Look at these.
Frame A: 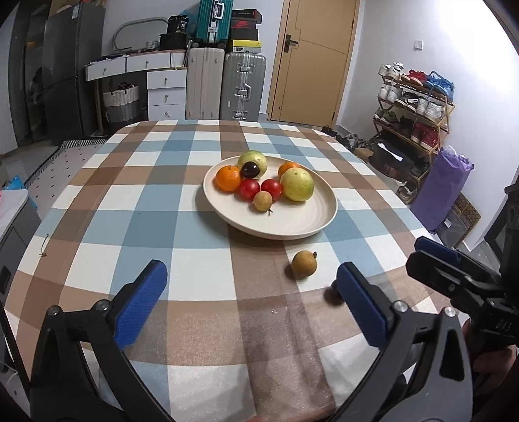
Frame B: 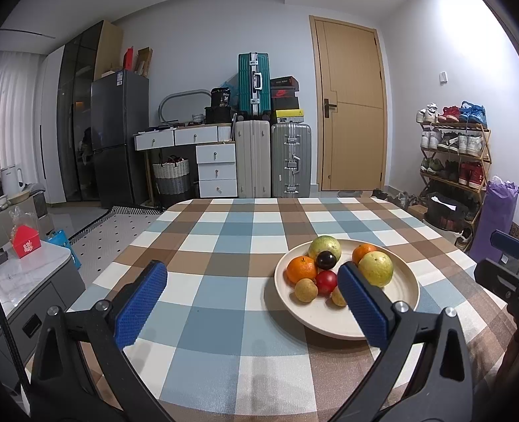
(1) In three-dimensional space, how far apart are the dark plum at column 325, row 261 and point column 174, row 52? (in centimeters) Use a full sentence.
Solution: In the real scene, the dark plum at column 325, row 261 and point column 174, row 52 are separated by 262.9 cm, point to point.
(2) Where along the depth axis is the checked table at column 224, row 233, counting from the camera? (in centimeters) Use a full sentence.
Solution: The range from the camera to the checked table at column 224, row 233 is 41.0 cm.
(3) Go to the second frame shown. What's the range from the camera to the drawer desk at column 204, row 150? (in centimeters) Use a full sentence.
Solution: The camera is separated from the drawer desk at column 204, row 150 by 168.9 cm.
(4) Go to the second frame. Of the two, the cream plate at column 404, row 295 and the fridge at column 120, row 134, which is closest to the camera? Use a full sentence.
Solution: Measured from the camera, the closer of the cream plate at column 404, row 295 and the fridge at column 120, row 134 is the cream plate.
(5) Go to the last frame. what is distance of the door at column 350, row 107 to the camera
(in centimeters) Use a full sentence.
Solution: Along the camera's viewing axis, the door at column 350, row 107 is 202.7 cm out.
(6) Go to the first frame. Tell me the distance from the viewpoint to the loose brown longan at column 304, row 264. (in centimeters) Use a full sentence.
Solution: Along the camera's viewing axis, the loose brown longan at column 304, row 264 is 20.2 cm out.
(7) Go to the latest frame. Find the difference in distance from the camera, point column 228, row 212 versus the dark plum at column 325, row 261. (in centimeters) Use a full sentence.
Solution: Depth-wise, point column 228, row 212 exceeds the dark plum at column 325, row 261 by 27.8 cm.
